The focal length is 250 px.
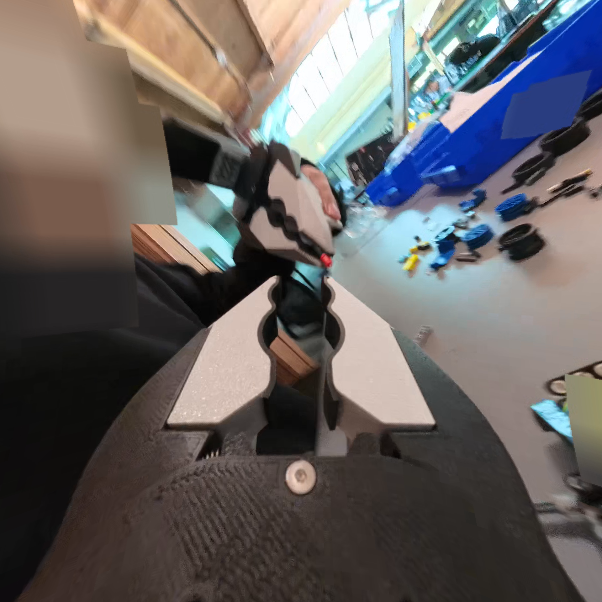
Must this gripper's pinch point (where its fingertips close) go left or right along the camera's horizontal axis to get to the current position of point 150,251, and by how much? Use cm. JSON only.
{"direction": "left", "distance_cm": 47.0}

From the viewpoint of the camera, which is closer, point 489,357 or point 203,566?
point 203,566

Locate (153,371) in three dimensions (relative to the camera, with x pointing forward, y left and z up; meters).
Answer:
(0.234, 0.136, -0.065)

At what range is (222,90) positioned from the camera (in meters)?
4.215

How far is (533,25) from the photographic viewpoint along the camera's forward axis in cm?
219.7

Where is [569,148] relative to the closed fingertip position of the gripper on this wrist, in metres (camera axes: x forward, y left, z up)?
(0.165, -0.337, 0.178)

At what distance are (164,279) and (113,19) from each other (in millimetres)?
3651

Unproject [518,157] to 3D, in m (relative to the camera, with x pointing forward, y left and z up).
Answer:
(0.420, -0.361, 0.238)

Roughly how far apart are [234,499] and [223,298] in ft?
1.235

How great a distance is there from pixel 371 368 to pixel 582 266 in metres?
0.222

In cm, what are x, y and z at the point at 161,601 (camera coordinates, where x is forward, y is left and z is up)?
(3.6, 2.0, -4.3)

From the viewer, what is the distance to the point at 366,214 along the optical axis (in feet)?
2.839

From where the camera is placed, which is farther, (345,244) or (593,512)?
(345,244)

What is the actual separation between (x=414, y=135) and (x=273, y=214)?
0.788m

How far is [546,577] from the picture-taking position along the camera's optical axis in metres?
0.041

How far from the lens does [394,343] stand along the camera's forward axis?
0.087 m

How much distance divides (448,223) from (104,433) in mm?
513

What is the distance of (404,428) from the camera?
0.206 feet

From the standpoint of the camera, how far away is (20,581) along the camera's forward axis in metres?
0.135

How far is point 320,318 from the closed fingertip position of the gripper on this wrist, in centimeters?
134.5

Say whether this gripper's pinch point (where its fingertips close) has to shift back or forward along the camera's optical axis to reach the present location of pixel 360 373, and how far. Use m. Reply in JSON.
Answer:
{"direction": "back", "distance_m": 0.077}

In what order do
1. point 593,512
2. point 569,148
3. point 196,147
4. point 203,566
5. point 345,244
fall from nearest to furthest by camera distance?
point 203,566 → point 593,512 → point 196,147 → point 569,148 → point 345,244

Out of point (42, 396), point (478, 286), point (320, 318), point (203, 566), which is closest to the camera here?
point (203, 566)

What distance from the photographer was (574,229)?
0.220 metres

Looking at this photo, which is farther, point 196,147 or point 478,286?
point 478,286

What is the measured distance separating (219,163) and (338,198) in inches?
5.14

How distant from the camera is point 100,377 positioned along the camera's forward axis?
0.204 m
